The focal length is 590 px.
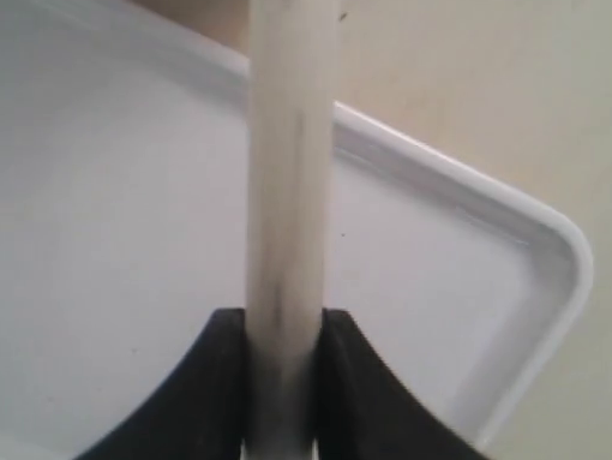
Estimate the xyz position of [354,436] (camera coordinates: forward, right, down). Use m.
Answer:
(0.076, 0.006, 0.026)

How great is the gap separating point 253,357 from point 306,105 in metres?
0.042

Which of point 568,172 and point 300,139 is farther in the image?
point 568,172

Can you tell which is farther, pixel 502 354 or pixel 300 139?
pixel 502 354

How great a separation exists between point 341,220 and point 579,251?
0.089 metres

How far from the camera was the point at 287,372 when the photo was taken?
0.314 ft

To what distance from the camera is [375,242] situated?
218 millimetres

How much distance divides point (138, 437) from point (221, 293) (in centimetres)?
14.6

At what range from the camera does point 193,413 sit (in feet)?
0.259

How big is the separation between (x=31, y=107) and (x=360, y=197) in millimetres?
115

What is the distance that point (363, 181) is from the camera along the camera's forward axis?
0.689 ft

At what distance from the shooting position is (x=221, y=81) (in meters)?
0.193

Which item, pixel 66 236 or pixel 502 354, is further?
pixel 502 354

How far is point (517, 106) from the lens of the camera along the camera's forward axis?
20.8 centimetres

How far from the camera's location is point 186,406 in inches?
3.19

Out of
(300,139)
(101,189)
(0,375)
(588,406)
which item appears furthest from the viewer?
(588,406)

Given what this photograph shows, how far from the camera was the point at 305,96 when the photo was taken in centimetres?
8.2

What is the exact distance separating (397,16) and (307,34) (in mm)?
127

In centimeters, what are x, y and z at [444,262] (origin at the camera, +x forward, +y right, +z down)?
(22.4, 5.1, 1.2)

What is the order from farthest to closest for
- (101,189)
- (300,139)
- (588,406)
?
(588,406) → (101,189) → (300,139)

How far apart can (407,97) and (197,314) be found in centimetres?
10.9

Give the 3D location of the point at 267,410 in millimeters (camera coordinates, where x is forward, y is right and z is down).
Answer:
(98, -6, 29)

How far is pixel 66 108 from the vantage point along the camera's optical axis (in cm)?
19.1
